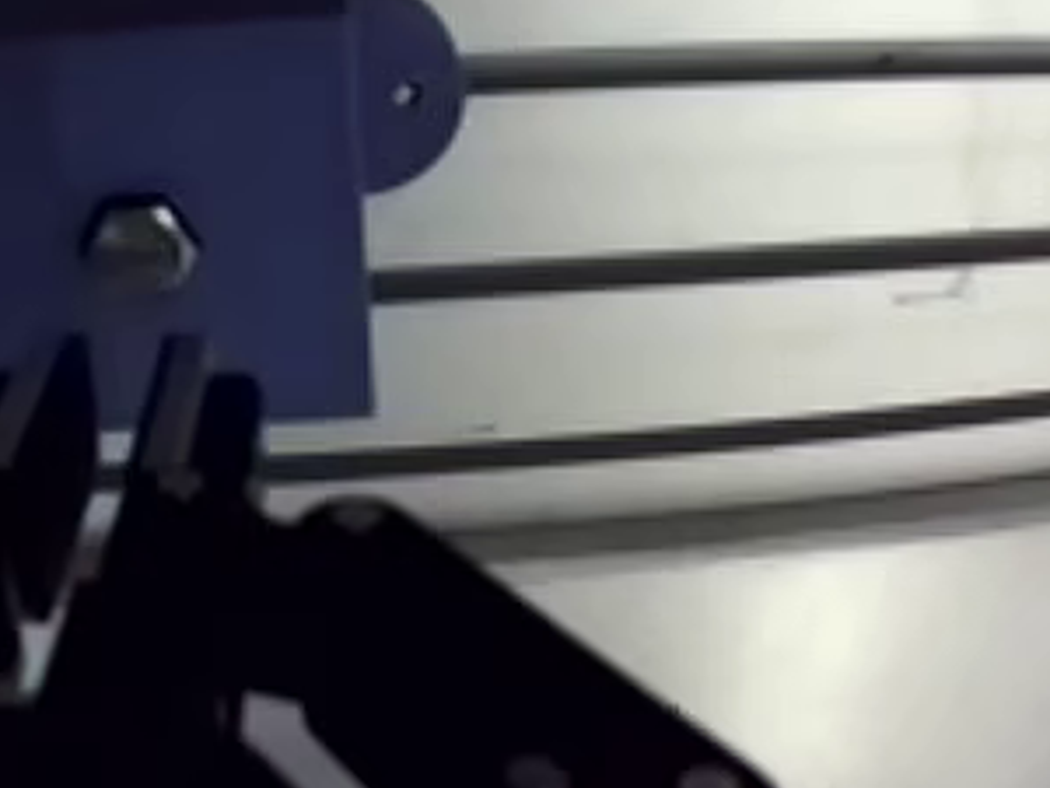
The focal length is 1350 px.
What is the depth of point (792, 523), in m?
0.340
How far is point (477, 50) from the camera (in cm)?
28.4
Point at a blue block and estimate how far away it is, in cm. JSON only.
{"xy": [124, 64], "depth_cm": 20.6}
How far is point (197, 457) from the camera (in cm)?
14.4
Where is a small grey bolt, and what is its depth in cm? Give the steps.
Location: (141, 250)
Endpoints: (85, 246), (197, 246)
Size in the image = 197 - 85 = 112 px
Physical size: about 1.9 cm
Depth = focal length * physical size / size in the image = 1350 * 1.9 / 112 = 22.9 cm
